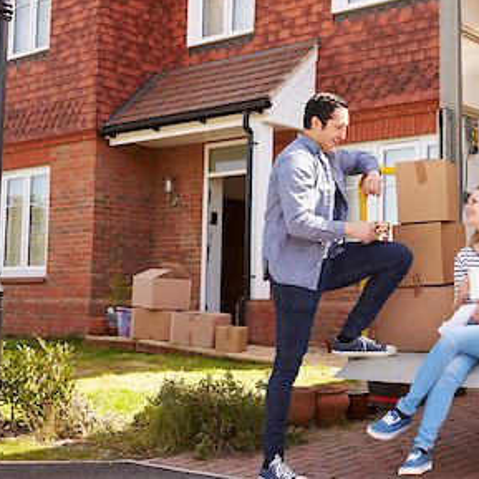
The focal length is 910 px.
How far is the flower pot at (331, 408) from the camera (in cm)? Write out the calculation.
Edge pixels: (331, 385), (331, 425)
Actual size ≈ 28.8 cm
Size in pixels = 425 - 385 = 40 px
Depth = focal length × actual size / size in pixels = 910 × 28.8 / 40 = 655.2 cm
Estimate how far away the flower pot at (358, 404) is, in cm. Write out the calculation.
Edge pixels: (358, 392), (358, 419)
Actual size ≈ 20.1 cm
Size in pixels = 419 - 392 = 27 px
Depth = focal length × actual size / size in pixels = 910 × 20.1 / 27 = 677.4 cm
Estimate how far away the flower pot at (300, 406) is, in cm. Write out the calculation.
Edge pixels: (303, 386), (300, 426)
Actual size ≈ 28.3 cm
Size in pixels = √((303 - 300)² + (426 - 386)²) = 40 px
Depth = focal length × actual size / size in pixels = 910 × 28.3 / 40 = 643.8 cm
